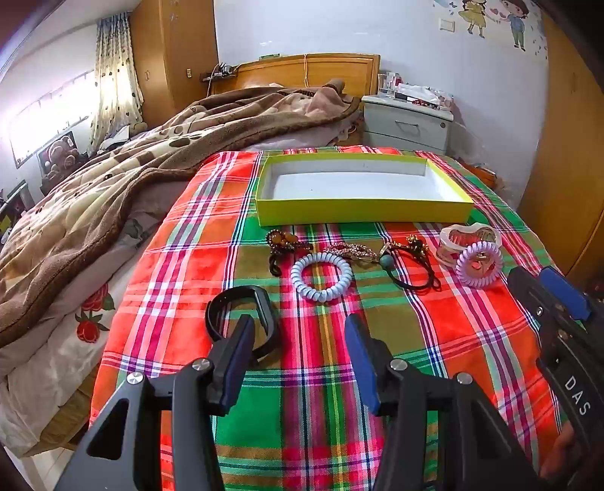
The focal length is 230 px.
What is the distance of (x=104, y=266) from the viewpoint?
335 millimetres

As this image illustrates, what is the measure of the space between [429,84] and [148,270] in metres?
1.52

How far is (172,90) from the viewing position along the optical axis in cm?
130.9

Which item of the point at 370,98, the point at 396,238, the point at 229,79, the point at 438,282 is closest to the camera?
the point at 438,282

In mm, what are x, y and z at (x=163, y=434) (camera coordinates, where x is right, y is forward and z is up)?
(-91, 103, -118)

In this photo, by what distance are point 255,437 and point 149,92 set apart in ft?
8.35

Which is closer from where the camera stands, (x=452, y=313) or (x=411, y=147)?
(x=452, y=313)

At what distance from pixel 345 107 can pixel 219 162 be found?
0.70 meters

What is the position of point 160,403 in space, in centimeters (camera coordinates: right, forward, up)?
(-5.0, 6.1, -5.2)

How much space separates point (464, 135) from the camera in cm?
86.8

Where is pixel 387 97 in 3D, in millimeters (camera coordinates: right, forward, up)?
(390, 779, 708)

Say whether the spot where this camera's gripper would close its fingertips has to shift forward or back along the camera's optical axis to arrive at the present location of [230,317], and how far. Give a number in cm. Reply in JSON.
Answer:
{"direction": "forward", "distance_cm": 4.9}

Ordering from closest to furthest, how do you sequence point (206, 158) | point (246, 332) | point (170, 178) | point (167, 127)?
point (246, 332) → point (170, 178) → point (206, 158) → point (167, 127)

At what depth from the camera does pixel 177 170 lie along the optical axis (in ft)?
1.49

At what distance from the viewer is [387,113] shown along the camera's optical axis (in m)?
0.79

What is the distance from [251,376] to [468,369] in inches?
6.34

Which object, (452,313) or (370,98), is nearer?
(452,313)

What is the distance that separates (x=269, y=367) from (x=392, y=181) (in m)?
0.32

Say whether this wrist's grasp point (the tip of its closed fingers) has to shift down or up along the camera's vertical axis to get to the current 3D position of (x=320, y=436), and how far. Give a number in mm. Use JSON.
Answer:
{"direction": "down", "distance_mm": 73}

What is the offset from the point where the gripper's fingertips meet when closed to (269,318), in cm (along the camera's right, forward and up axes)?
(-2.0, 2.8, -0.6)

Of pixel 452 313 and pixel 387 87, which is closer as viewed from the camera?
pixel 452 313

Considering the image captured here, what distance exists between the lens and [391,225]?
0.836ft

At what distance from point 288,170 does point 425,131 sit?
0.77m

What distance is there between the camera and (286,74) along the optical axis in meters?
1.22

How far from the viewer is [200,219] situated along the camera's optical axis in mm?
281

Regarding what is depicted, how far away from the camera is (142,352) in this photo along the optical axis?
0.15 meters

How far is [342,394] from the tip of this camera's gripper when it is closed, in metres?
0.06
